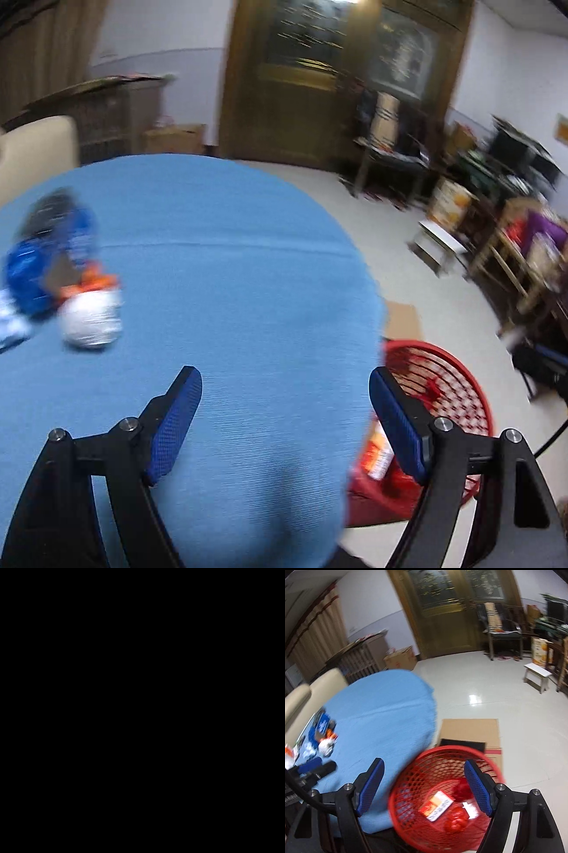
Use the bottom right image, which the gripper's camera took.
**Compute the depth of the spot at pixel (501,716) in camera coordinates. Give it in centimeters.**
101 cm

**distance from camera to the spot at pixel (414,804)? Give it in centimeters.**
28 cm

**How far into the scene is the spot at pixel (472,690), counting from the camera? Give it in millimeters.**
1377 mm

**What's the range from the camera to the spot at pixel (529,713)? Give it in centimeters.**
93 cm

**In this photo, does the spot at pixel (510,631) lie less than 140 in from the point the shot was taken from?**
yes

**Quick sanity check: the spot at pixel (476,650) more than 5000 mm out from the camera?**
no

